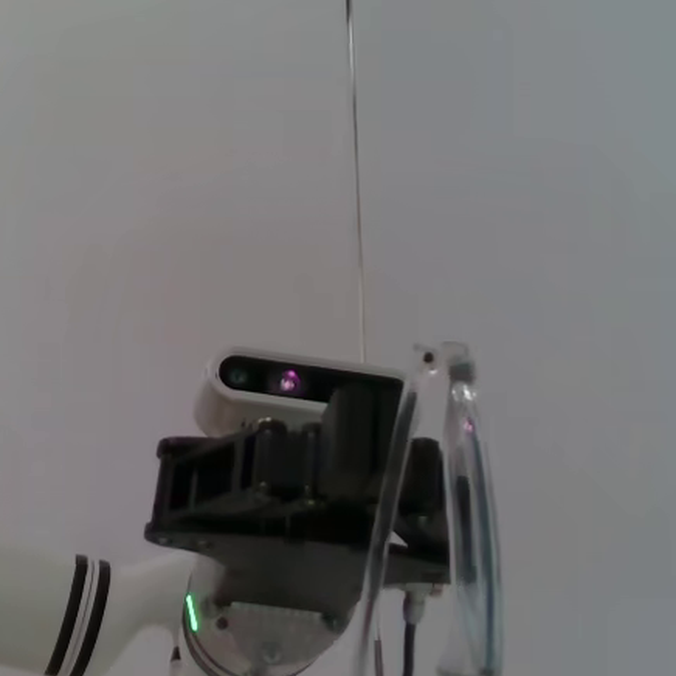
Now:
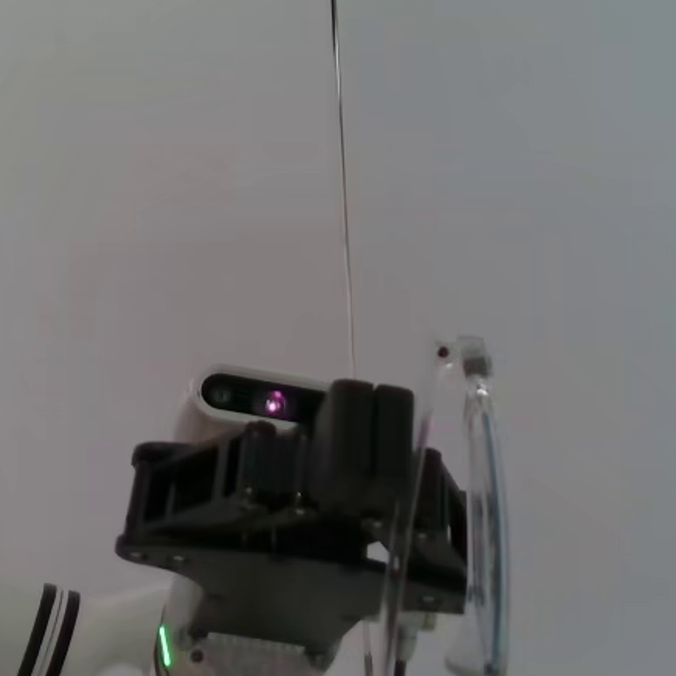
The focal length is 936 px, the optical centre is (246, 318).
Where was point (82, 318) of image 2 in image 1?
[100, 310]
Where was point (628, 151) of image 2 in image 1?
[636, 148]
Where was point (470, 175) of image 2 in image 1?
[480, 171]
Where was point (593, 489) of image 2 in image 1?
[597, 479]
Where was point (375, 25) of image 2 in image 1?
[388, 23]
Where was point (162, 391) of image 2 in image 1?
[177, 381]
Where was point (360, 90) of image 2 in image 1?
[373, 87]
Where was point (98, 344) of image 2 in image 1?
[115, 335]
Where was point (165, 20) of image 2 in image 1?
[181, 17]
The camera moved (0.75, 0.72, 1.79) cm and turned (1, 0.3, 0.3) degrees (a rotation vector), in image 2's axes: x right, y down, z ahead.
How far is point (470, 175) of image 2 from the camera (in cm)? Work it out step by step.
In image 1: (480, 171)
Lens distortion: small
Without the rotation = (480, 171) rotated by (-1, -0.3, -0.3) degrees = (473, 187)
Disparity in y = 187 - 175 = 12 px
Pixels from centre = 187 - 318 = -131 px
Depth = (focal length × move down - pixels from centre × move ahead) / disparity = (936 × 0.72 - (-131) × 1.79) / 12 = (673.92 - (-234.49)) / 12 = 908.41 / 12 = 75.7 cm
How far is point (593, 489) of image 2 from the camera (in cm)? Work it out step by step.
In image 1: (597, 479)
Lens distortion: small
Without the rotation = (597, 479) rotated by (-1, -0.3, -0.3) degrees = (593, 494)
Disparity in y = 494 - 489 = 5 px, too small to triangulate
Depth by eye ≈ 71.3 cm
